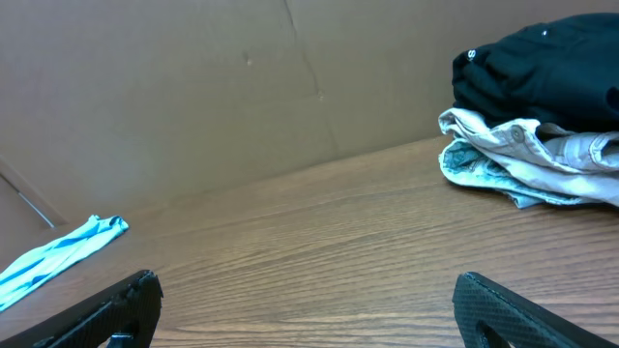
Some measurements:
Measured from the camera, the closer of the black garment at x=542, y=68 and the spot at x=345, y=72 is the black garment at x=542, y=68.
The camera sees the spot at x=142, y=140 at a depth of 27.4 inches.
Straight-line distance, the spot at x=581, y=44 to the spot at x=490, y=114: 4.1 inches.
A string stretched from the black garment at x=542, y=68 to the spot at x=459, y=224 would measure 7.3 inches.
The real-world distance between the spot at x=319, y=96 and the spot at x=345, y=72 is approximately 2.6 inches.
The camera depth at the spot at x=459, y=224 is 14.4 inches.
Relative to the camera, the spot at x=581, y=44 sits at a depth of 12.6 inches.
